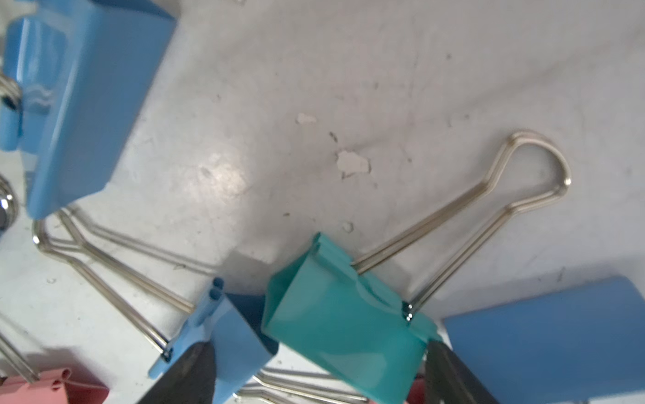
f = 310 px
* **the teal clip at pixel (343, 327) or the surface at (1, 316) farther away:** The surface at (1, 316).
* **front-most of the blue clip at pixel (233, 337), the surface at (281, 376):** The blue clip at pixel (233, 337).
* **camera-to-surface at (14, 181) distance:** 3.5 inches.
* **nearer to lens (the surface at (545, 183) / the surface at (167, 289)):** The surface at (545, 183).
